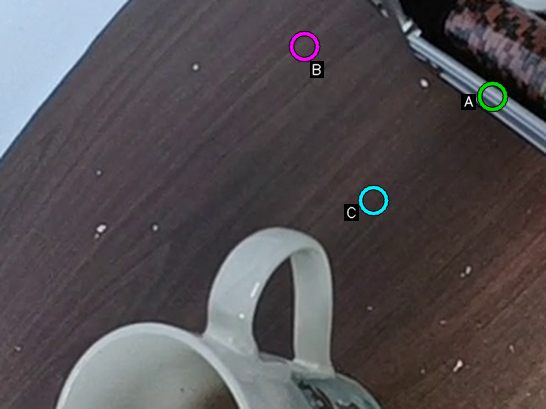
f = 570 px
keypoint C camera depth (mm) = 313
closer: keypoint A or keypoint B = keypoint A
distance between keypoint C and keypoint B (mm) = 123
